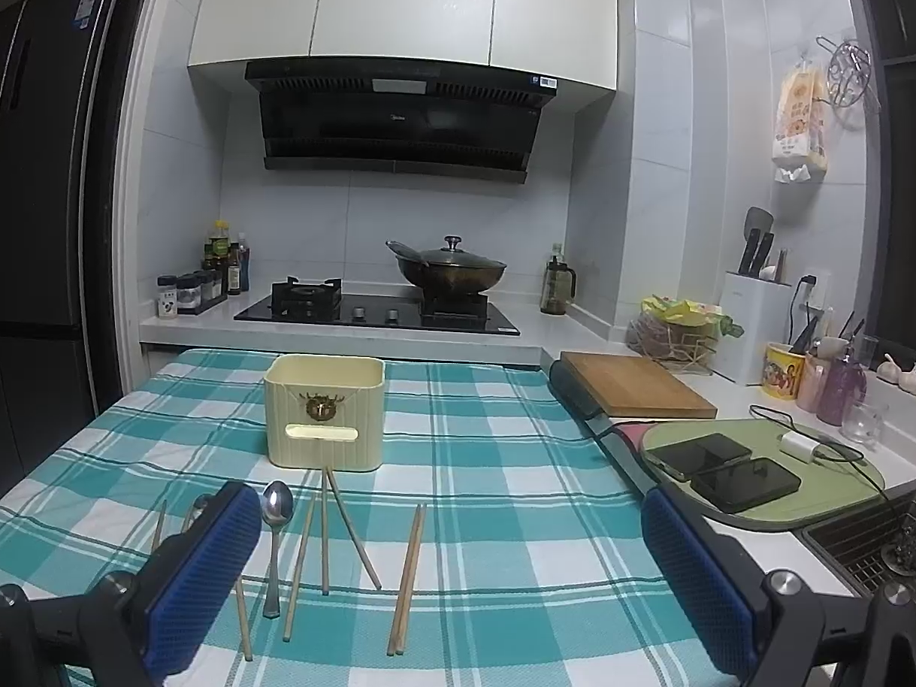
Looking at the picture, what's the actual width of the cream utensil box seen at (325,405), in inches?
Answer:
6.2 inches.
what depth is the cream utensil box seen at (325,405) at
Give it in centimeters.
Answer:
56.7 centimeters.
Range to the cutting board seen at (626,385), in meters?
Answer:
0.787 meters.
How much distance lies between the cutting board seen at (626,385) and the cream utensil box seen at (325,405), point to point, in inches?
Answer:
20.6 inches.
